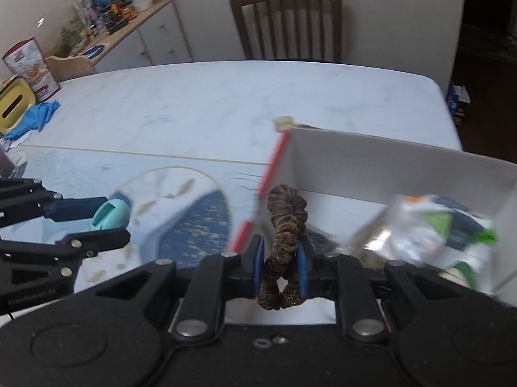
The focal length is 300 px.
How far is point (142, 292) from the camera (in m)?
0.068
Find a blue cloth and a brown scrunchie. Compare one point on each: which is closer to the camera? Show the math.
Blue cloth: pixel (33, 119), depth: about 65.8 cm
Brown scrunchie: pixel (286, 206), depth: about 14.6 cm
Comparison: 14.6 < 65.8
Answer: brown scrunchie
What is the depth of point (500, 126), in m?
1.437
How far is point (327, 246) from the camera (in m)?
0.334
